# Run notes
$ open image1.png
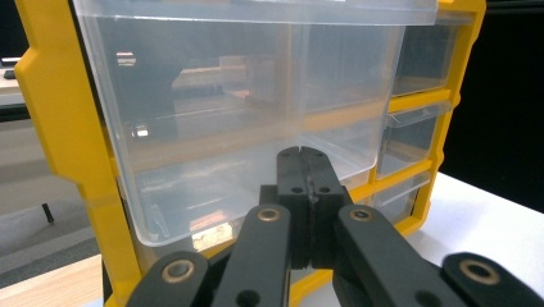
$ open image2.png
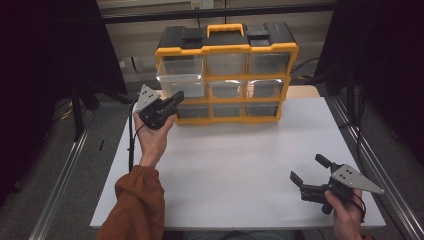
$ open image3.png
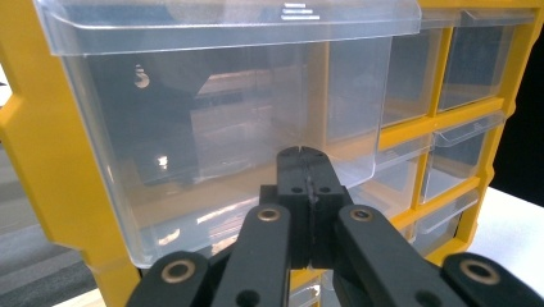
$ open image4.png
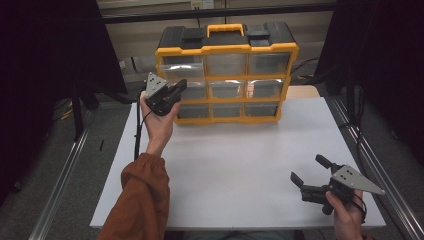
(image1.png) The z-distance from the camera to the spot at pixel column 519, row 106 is 37.8 inches.
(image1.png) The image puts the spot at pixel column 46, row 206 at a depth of 61.1 inches.
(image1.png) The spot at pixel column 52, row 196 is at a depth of 48.2 inches.
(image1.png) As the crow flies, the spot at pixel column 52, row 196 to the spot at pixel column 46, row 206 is 17.7 inches.
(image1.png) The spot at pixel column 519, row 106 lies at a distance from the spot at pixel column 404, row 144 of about 37.6 inches.
